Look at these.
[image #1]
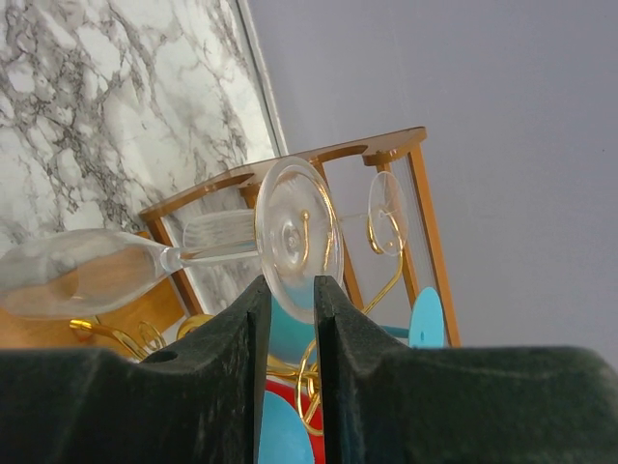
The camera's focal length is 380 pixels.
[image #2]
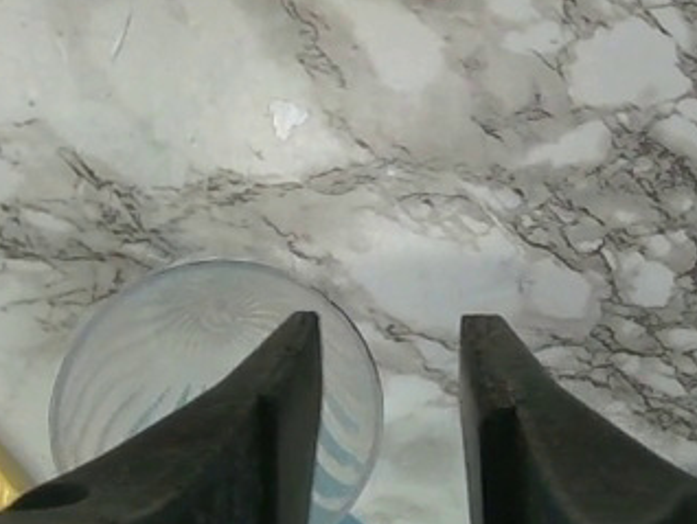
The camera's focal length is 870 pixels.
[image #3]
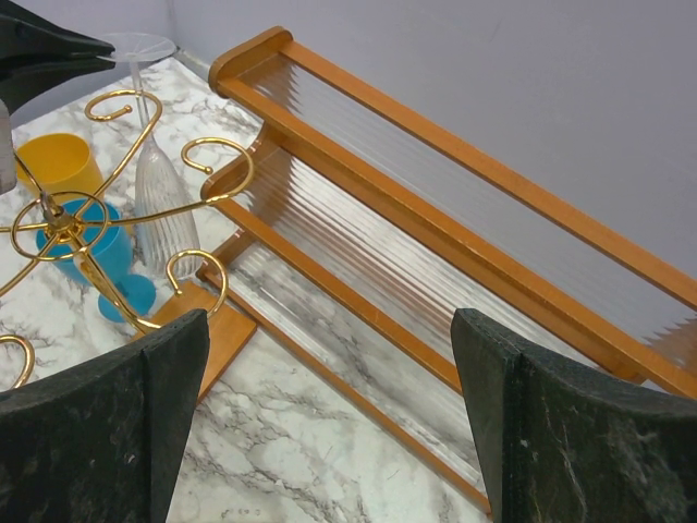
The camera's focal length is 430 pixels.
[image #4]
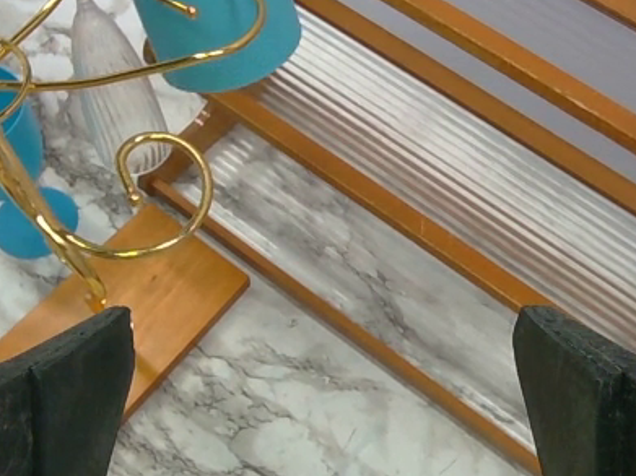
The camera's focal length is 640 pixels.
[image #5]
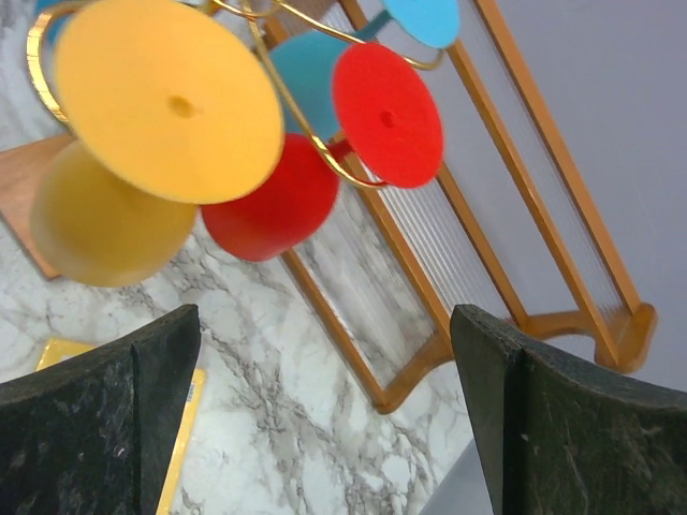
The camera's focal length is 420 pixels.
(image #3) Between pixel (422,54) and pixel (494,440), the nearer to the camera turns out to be pixel (494,440).
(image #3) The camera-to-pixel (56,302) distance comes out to 57.7 cm.
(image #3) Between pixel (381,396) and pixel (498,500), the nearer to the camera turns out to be pixel (498,500).
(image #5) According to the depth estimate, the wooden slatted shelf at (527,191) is 36.5 cm from the camera.
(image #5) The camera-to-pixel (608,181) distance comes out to 53.1 cm.
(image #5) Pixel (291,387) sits 51.5 cm from the camera.
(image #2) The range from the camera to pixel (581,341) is 37.7 cm.
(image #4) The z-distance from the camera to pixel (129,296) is 54.9 cm.
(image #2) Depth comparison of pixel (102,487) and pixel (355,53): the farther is pixel (355,53).
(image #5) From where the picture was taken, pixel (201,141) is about 14.4 cm away.
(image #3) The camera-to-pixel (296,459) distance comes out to 51.2 cm.
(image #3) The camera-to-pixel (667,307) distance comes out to 35.1 cm.
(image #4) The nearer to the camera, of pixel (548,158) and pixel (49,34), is pixel (548,158).
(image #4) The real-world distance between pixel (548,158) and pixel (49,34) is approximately 54.2 cm.
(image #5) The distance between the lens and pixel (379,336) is 61.0 cm.
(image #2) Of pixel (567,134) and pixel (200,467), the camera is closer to pixel (200,467).
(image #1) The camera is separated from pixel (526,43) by 46.3 cm.
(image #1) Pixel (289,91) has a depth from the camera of 66.6 cm.
